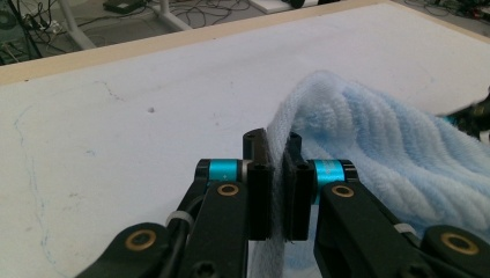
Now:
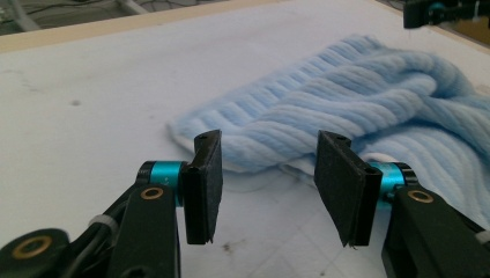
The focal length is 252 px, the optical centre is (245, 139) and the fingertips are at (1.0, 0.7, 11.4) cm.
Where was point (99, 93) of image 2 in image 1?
[170, 101]
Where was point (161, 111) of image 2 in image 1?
[224, 119]
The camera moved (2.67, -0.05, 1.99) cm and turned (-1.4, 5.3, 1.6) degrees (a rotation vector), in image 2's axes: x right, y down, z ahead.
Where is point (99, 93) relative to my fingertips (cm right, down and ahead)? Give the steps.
In image 1: (170, 101)
Lens distortion: small
With the camera's turn undone = (170, 101) rotated by (1.4, -5.3, -1.6) degrees = (142, 96)
Disparity in x = 142 − 99 = 43 px
Pixels from centre = 142 − 245 = -103 px
Depth = (focal length × move right − pixels from centre × move ahead) ÷ disparity = (252 × 2.67 − (-103) × 1.99) ÷ 43 = (672.84 − (-204.97)) ÷ 43 = 877.81 ÷ 43 = 20.4 cm
Right of the camera = (x − centre x) × depth ÷ focal length = (99 − 245) × 20.4 ÷ 252 = -11.8 cm
Down from the camera = (y − centre y) × depth ÷ focal length = (93 − 139) × 20.4 ÷ 252 = -3.7 cm
Offset = (right, down, depth) − fingertips = (-11.8, -3.7, 20.4) − (1.0, 0.7, 11.4) = (-12.8, -4.4, 9.0) cm
Is that point where the fingertips would close? no
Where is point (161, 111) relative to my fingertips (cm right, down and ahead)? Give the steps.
In image 1: (224, 119)
Lens distortion: small
With the camera's turn undone = (224, 119) rotated by (1.4, -5.3, -1.6) degrees = (200, 113)
Disparity in x = 200 − 161 = 39 px
Pixels from centre = 200 − 245 = -45 px
Depth = (focal length × move right − pixels from centre × move ahead) ÷ disparity = (252 × 2.67 − (-45) × 1.99) ÷ 39 = (672.84 − (-89.55)) ÷ 39 = 762.39 ÷ 39 = 19.5 cm
Right of the camera = (x − centre x) × depth ÷ focal length = (161 − 245) × 19.5 ÷ 252 = -6.5 cm
Down from the camera = (y − centre y) × depth ÷ focal length = (111 − 139) × 19.5 ÷ 252 = -2.2 cm
Offset = (right, down, depth) − fingertips = (-6.5, -2.2, 19.5) − (1.0, 0.7, 11.4) = (-7.5, -2.9, 8.1) cm
Is that point where the fingertips would close? no
